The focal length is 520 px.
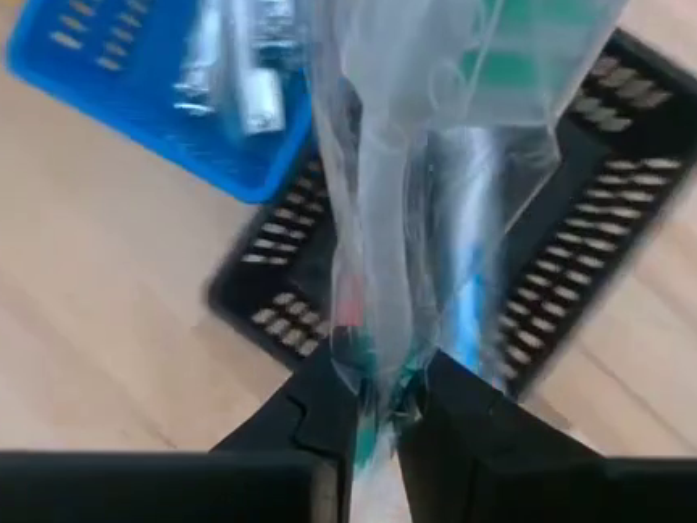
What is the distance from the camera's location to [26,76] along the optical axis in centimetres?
18.6

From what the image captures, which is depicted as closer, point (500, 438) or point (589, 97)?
point (500, 438)

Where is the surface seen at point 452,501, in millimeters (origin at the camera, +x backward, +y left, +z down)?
(-69, -14, 31)

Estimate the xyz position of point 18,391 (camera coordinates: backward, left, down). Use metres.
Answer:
(-0.258, 0.166, 0.065)

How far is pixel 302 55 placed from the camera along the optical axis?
0.217m

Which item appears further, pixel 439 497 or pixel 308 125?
pixel 308 125

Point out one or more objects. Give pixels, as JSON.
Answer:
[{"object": "wrapper", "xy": [442, 175]}]

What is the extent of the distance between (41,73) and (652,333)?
26.5cm

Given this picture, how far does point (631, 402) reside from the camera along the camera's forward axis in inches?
9.01

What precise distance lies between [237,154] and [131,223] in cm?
7.2

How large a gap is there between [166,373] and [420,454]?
195mm

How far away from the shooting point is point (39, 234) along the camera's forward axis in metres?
0.251

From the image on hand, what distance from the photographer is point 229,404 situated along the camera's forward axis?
24.7cm

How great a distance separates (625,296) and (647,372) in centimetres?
3.4

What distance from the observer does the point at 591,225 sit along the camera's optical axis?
7.84 inches

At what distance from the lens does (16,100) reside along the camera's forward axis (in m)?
0.248

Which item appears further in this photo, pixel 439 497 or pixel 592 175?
pixel 592 175

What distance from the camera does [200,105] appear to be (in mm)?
226
